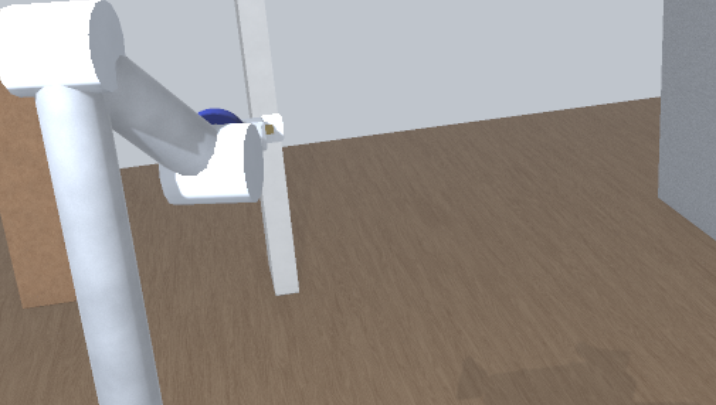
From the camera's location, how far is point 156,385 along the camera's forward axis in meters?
0.73

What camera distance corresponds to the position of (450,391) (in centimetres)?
287.3

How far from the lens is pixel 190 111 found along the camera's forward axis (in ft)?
2.34

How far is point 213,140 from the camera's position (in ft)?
2.38

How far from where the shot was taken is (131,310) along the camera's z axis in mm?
700

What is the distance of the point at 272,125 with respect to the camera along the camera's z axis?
93.4 centimetres

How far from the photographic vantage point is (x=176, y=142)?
0.70 metres

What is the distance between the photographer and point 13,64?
0.63m
